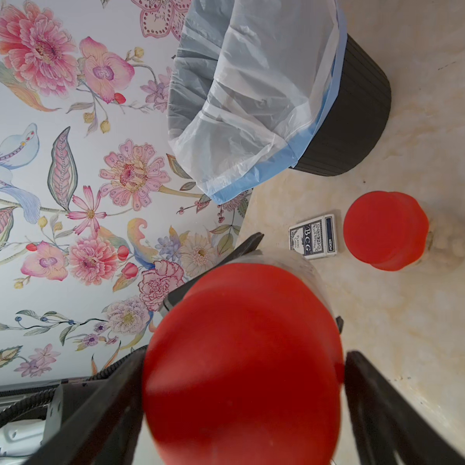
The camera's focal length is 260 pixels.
The card deck closer than 30 cm to the fingertips?
=> no
The red lid closer than 4.2 cm to the fingertips?
=> yes
